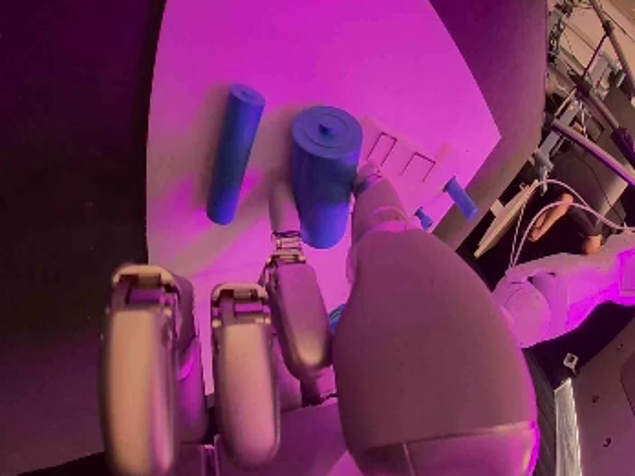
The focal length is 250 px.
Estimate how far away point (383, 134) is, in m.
0.133
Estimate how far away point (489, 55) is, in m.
0.158
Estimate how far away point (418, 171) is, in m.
0.173
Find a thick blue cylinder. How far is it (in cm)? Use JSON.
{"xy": [244, 108], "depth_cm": 7.6}
